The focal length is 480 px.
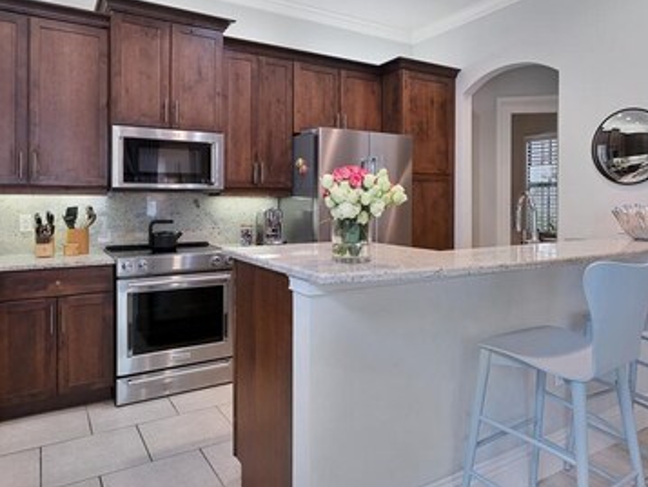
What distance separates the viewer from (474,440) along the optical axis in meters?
1.97

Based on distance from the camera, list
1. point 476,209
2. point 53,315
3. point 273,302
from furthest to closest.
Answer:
point 476,209, point 53,315, point 273,302

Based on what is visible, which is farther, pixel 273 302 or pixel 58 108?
pixel 58 108

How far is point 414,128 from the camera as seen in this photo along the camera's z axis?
442cm

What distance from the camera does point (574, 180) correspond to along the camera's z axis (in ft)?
11.5

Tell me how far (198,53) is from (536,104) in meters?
3.54

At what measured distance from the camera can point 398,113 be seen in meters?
4.37

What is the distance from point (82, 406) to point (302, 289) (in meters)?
2.34

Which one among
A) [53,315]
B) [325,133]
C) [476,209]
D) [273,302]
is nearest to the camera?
[273,302]

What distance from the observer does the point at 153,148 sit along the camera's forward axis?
3.47 metres

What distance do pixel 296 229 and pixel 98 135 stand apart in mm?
1665

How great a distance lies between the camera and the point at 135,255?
3.33m

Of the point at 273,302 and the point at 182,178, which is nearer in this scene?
the point at 273,302

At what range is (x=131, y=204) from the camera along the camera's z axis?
3.80 m

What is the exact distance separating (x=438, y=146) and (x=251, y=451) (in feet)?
10.9

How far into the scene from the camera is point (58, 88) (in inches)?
127

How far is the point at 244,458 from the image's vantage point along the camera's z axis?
235 centimetres

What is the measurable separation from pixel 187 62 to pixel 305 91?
1071 millimetres

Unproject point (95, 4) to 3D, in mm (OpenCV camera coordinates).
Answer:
(-1685, -1778, 3543)

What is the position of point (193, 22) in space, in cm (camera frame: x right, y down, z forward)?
(-94, -162, 346)

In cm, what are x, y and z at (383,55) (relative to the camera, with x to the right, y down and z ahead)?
(64, -200, 496)

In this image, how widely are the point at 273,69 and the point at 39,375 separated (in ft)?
9.05

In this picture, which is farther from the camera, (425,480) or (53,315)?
(53,315)
